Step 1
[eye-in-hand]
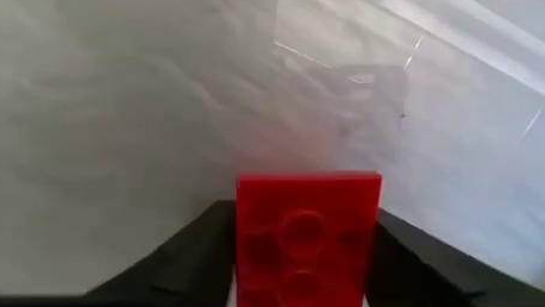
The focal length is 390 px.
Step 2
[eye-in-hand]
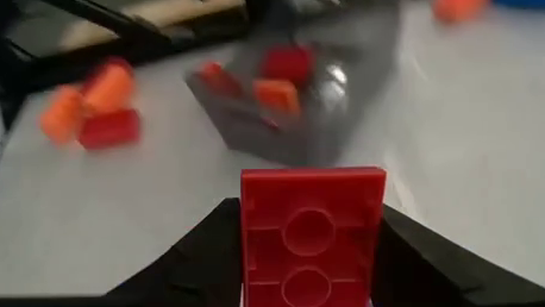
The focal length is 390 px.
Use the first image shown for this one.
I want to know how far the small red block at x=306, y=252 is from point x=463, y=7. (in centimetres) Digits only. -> 7.3
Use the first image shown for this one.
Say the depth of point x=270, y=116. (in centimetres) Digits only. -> 10.1
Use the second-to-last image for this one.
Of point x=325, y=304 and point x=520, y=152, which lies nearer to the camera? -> point x=325, y=304
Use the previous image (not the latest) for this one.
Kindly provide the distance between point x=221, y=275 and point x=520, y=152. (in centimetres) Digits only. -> 9.4
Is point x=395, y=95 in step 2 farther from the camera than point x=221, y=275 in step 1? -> Yes.
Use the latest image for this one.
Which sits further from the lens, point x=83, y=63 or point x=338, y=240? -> point x=83, y=63
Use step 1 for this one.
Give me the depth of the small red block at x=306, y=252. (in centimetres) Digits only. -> 8.8
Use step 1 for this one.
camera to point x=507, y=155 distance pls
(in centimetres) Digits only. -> 11.6
